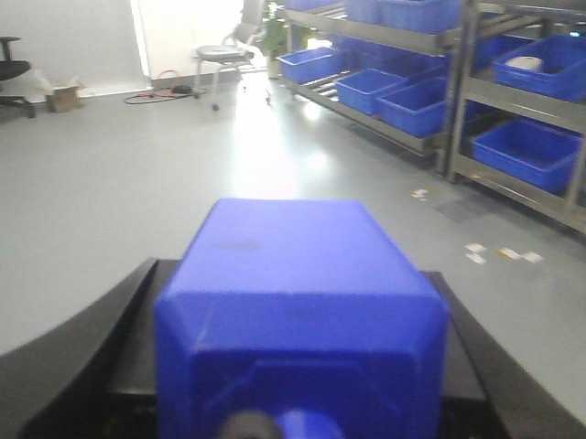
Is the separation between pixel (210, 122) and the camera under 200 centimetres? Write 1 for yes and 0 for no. 0
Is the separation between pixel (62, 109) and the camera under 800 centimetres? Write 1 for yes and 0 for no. 1
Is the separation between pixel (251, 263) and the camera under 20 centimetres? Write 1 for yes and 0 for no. 1
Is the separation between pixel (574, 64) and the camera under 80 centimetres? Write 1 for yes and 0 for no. 0
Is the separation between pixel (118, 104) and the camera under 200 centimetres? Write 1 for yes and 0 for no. 0
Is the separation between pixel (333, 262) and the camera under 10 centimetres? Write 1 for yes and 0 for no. 1
